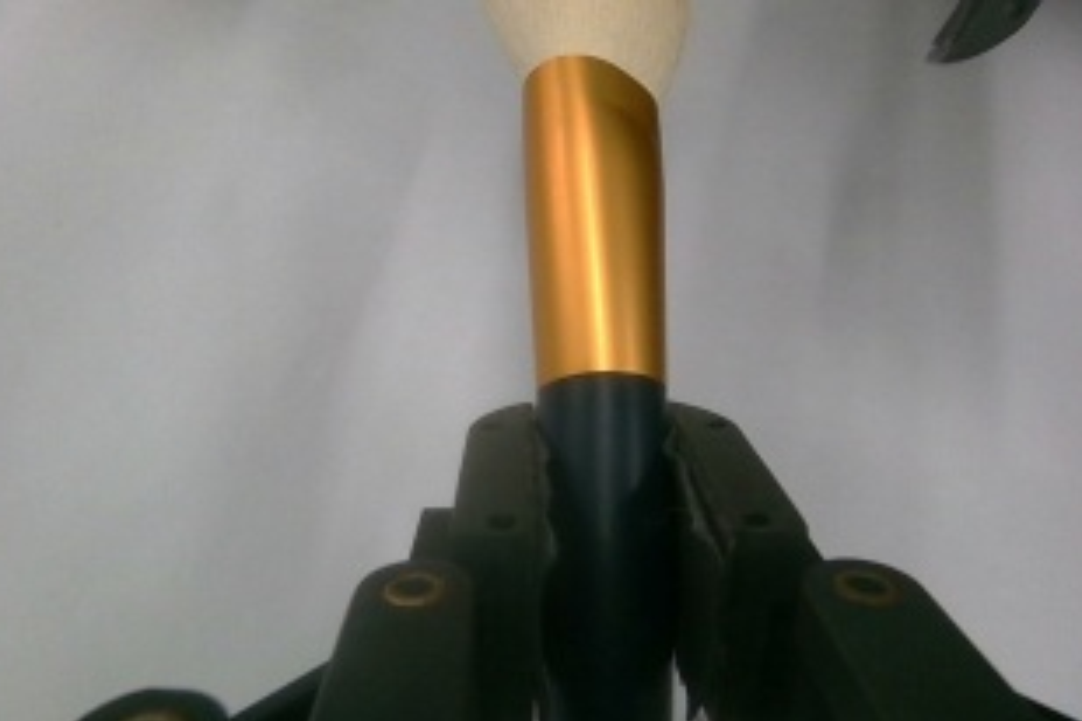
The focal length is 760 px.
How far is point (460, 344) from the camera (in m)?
0.177
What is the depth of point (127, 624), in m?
0.141
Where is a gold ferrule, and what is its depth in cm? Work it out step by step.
Location: (593, 187)
Endpoints: (589, 56), (601, 367)
Span in the image = √((601 − 589)² + (367 − 56)²) = 311 px
Physical span ≈ 3.8 cm
Distance from the camera = focal length × physical span ÷ span in the image = 760 × 3.8 ÷ 311 = 9.3 cm
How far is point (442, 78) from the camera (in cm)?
20.5
